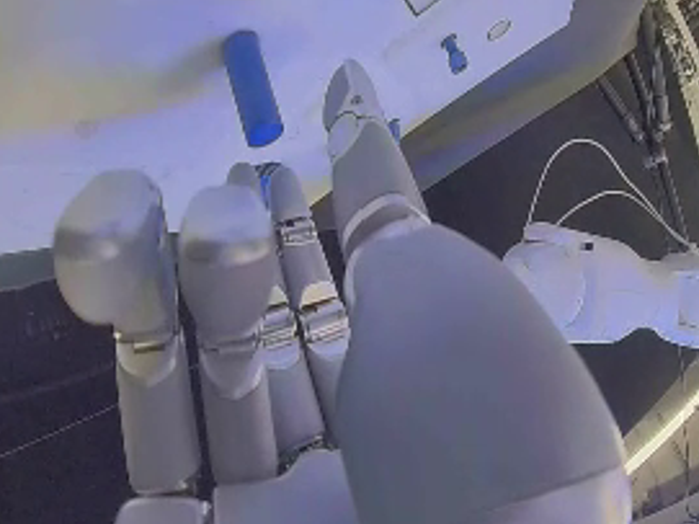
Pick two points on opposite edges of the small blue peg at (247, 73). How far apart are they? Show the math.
True size ~ 4.8 cm
Opposite edges: (235, 31), (267, 145)
Apparent size = sqrt((267 - 235)**2 + (145 - 31)**2) = 118 px
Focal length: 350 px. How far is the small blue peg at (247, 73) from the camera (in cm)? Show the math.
Depth = focal length * true size / apparent size = 350 * 4.8 / 118 = 14.2 cm
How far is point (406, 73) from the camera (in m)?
0.253
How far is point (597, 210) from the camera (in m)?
0.728
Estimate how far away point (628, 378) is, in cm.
101.7
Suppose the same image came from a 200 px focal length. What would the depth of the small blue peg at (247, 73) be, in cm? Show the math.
Depth = focal length * true size / apparent size = 200 * 4.8 / 118 = 8.1 cm
